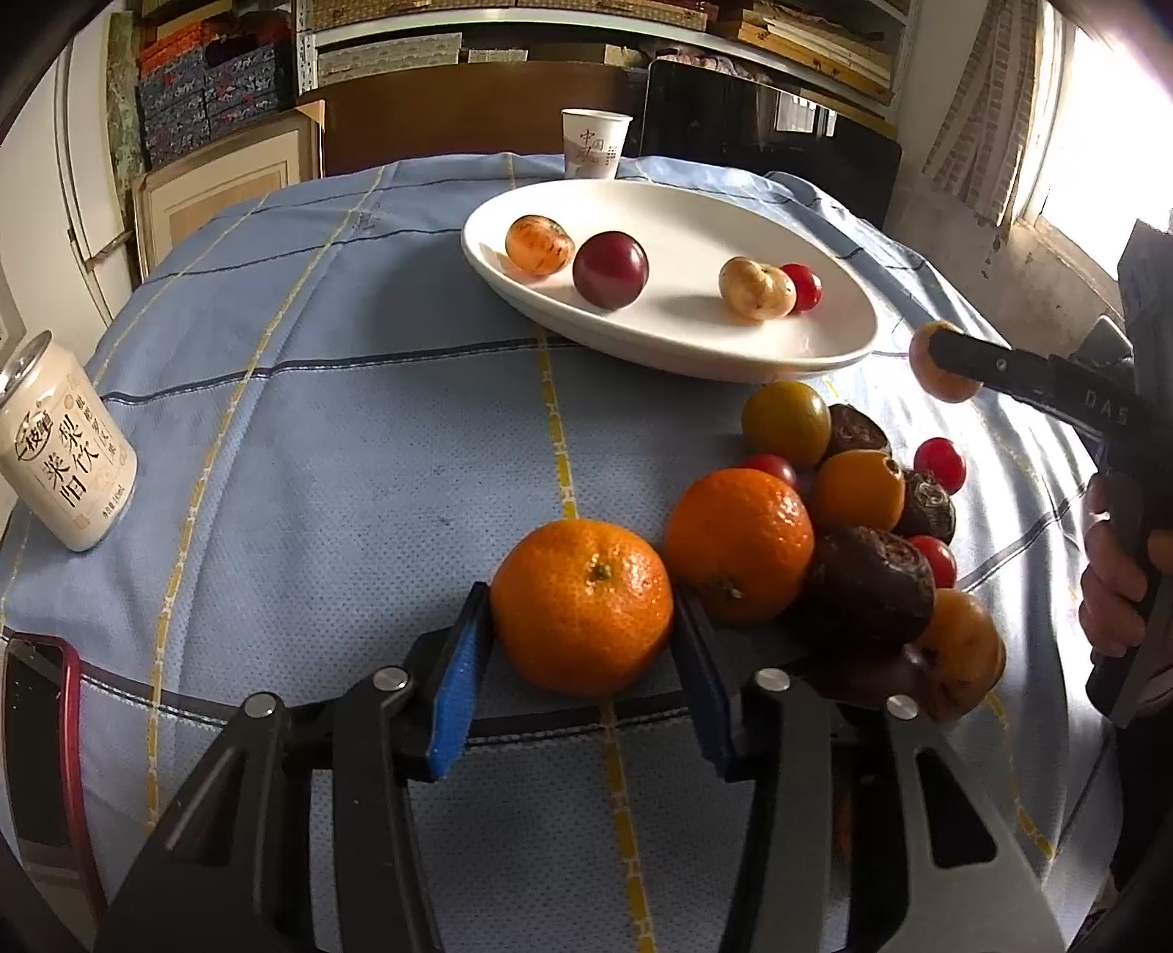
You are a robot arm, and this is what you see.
Operator: Width of the orange seen at (580,600) please. Use mm. Roughly is fine.
Robot: 45 mm
Operator: Of the white oval plate and the orange seen at (580,600), which is a longer way from the camera?
Robot: the white oval plate
